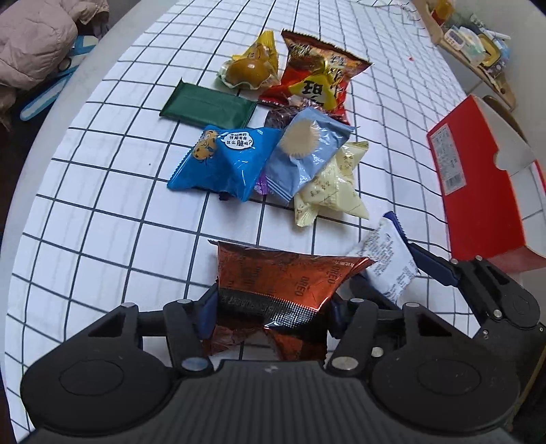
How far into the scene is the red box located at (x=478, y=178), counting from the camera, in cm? Roughly 22.4 centimetres
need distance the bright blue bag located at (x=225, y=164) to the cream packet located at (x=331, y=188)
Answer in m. Roughly 0.083 metres
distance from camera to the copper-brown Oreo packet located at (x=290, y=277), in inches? Roughly 5.0 inches
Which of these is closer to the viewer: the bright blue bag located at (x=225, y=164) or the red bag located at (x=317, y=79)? The bright blue bag
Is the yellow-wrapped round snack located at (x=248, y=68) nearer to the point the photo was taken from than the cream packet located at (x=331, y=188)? No
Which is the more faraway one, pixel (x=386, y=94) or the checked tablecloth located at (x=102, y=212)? Pixel (x=386, y=94)
